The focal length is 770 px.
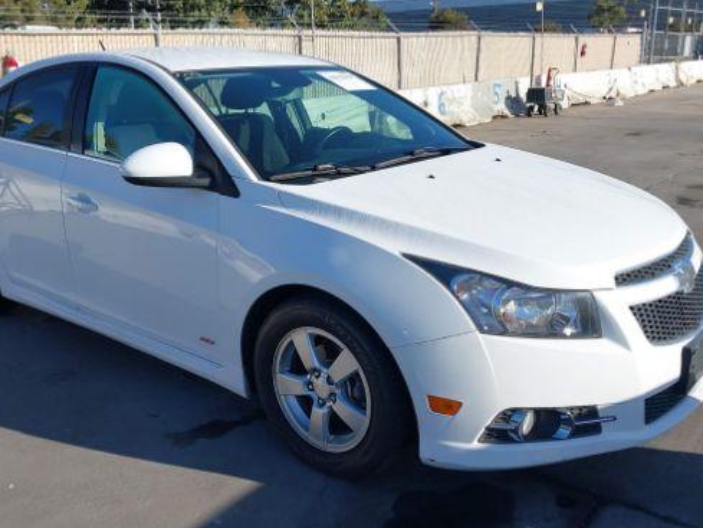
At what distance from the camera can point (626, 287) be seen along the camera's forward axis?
110 inches

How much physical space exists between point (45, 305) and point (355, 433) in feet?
7.38

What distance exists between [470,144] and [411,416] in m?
1.92

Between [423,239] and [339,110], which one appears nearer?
[423,239]

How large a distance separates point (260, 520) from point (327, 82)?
2382mm

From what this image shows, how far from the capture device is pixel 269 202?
3.12m

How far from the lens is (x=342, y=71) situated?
4.48 metres

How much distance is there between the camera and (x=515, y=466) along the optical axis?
2.74 metres

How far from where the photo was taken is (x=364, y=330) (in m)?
2.83

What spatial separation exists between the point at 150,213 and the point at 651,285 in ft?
7.03

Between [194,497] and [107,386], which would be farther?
[107,386]

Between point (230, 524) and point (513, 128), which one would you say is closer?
point (230, 524)

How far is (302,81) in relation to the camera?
13.4ft

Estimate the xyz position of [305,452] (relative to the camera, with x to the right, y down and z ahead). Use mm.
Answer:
(-193, 788, 3202)

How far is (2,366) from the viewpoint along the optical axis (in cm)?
431

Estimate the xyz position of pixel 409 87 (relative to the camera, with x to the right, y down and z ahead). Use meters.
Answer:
(1.37, -4.23, 18.45)

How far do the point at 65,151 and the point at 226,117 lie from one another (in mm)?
1048

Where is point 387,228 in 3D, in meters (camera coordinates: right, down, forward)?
(0.13, -0.13, 2.85)

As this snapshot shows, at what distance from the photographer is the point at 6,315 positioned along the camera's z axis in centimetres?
511

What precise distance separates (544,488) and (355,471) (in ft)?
2.46

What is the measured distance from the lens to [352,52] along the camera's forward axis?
16973mm

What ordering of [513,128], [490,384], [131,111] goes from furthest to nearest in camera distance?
[513,128] > [131,111] > [490,384]

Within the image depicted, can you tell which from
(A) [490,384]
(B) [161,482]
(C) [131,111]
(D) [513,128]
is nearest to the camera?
(A) [490,384]
